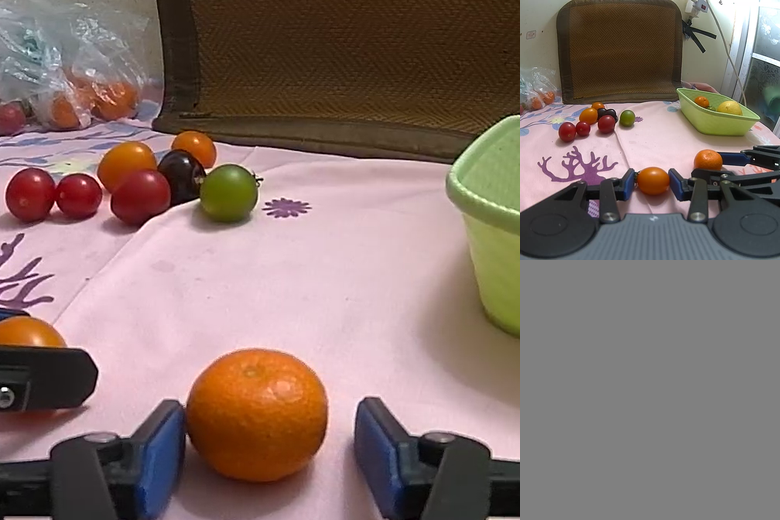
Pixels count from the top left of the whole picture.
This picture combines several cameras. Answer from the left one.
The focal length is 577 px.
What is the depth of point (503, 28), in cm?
38.0
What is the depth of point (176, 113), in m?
0.49
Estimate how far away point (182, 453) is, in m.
0.15
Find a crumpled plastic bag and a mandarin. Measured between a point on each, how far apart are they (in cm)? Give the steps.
Crumpled plastic bag: pixel (18, 60), depth ≈ 45.2 cm
Mandarin: pixel (256, 413), depth ≈ 13.8 cm
Gap in the image plane ≈ 31.3 cm
Depth gap = 45.2 - 13.8 = 31.4 cm
Total distance = sqrt(gap in the image plane^2 + depth gap^2) = sqrt(31.3^2 + 31.4^2) = 44.3 cm
